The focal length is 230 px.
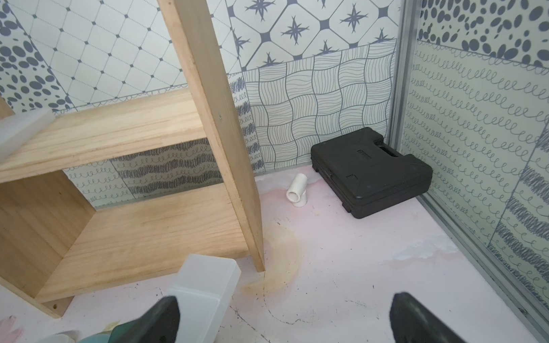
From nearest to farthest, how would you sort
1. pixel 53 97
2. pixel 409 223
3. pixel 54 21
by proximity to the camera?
pixel 409 223, pixel 54 21, pixel 53 97

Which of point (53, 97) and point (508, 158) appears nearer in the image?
point (508, 158)

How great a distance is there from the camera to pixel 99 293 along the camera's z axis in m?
0.456

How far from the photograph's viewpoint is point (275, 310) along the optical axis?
0.366 m

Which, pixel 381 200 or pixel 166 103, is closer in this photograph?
pixel 166 103

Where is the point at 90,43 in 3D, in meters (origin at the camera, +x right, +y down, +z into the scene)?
(-0.394, -0.257, 0.507)

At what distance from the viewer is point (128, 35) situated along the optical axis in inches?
19.84

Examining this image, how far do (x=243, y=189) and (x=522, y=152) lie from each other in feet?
1.404

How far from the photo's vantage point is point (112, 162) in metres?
0.655

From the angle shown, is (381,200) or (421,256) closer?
(421,256)

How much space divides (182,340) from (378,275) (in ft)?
1.020

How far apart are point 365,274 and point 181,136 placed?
0.354 m

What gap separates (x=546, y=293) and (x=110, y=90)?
2.981 feet

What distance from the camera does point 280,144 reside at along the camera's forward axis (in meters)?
0.668

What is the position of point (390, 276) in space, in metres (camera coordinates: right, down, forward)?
(0.197, 0.166, 0.372)

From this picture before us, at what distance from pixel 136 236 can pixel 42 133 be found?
0.721ft

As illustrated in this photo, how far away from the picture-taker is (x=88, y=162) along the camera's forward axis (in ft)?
0.907

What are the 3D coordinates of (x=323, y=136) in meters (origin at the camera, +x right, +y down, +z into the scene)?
(0.145, -0.097, 0.665)

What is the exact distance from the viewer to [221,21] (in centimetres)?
50.3

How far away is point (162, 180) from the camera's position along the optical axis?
700 mm

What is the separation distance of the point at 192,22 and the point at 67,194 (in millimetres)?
467

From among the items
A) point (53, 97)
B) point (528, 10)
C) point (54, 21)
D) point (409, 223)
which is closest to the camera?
point (528, 10)

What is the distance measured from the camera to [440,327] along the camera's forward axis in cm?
6.7
